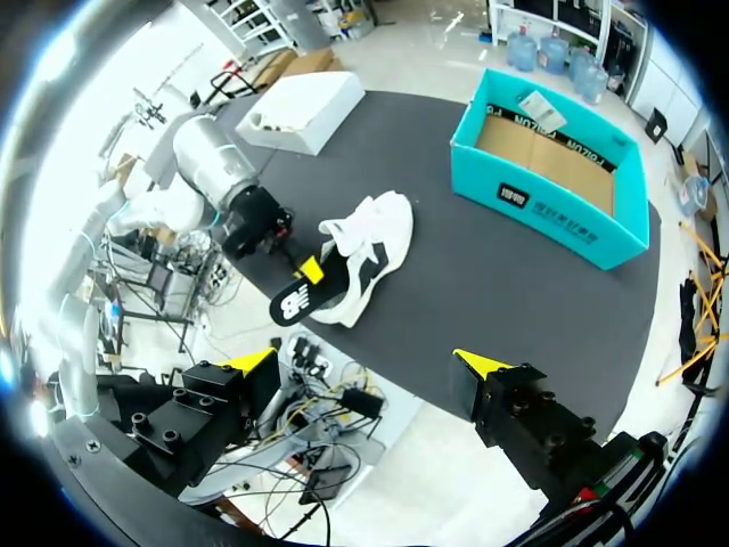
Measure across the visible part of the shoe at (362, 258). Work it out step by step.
True span ≈ 23.1 cm
Opposite edges: (356, 320), (369, 198)
Apparent span = √((369 - 356)² + (320 - 198)²) = 123 px
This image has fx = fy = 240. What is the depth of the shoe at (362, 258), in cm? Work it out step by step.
Depth = focal length × true span / apparent span = 240 × 23.1 / 123 = 45.1 cm
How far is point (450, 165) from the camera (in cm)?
49.2
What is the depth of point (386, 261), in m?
0.446
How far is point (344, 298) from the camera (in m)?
0.418
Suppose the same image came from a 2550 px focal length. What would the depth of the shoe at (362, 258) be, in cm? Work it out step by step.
Depth = focal length × true span / apparent span = 2550 × 23.1 / 123 = 478.9 cm
